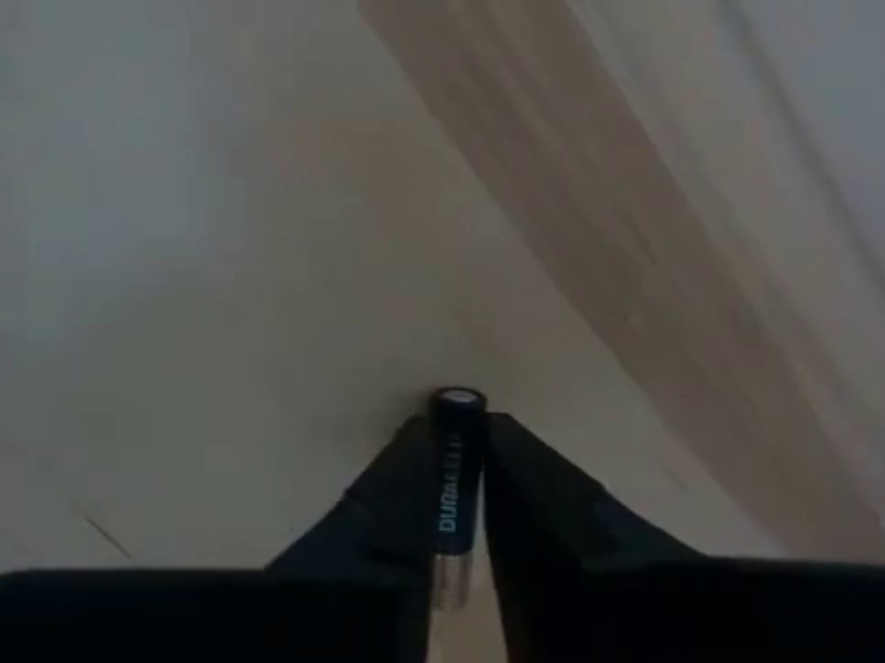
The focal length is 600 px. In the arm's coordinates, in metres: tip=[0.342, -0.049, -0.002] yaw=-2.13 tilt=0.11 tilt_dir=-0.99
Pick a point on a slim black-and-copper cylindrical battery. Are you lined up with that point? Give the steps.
Slim black-and-copper cylindrical battery: pixel (458, 404)
Spot straight below the gripper: (440, 425)
Offset right in the image: about 0.002 m
Offset up in the image: about 0.006 m
Image right, in the arm's axes = (cos(yaw), sin(yaw)) = (cos(-2.13), sin(-2.13)) = (-0.531, -0.848)
Image up, in the arm's axes = (-sin(yaw), cos(yaw)) = (0.848, -0.531)
Move = offset right * image right + offset up * image up = 0.002 * (-0.531, -0.848) + 0.006 * (0.848, -0.531) = (0.004, -0.005) m
New position = tip + move = (0.342, -0.049) + (0.004, -0.005) = (0.346, -0.054) m
Distance to move = sqrt(0.004^2 + (-0.005)^2) = 0.006 m
Lined up (within 0.02 m)? 0.006 < 0.02, so yes
